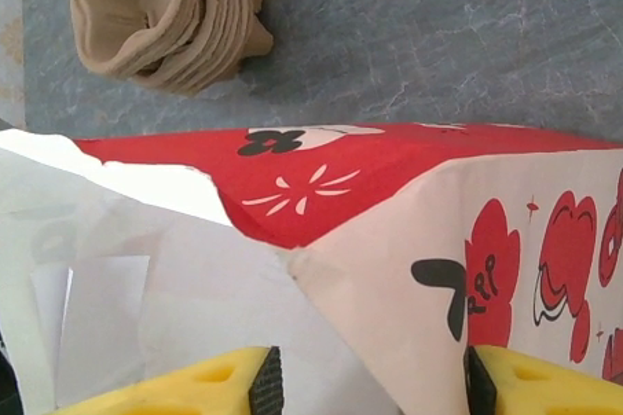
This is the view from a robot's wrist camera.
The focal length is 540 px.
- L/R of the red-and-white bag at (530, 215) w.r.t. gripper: right
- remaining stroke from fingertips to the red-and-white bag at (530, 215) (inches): 2.3
